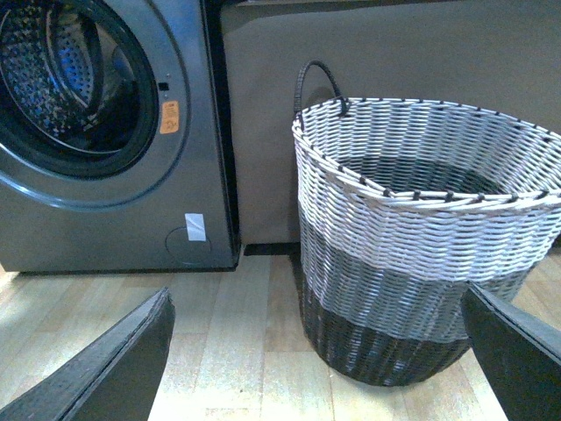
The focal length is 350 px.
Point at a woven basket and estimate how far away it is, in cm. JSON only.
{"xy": [394, 246], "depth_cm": 43.9}
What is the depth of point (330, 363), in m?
0.661
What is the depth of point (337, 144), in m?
0.703
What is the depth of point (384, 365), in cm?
58.4
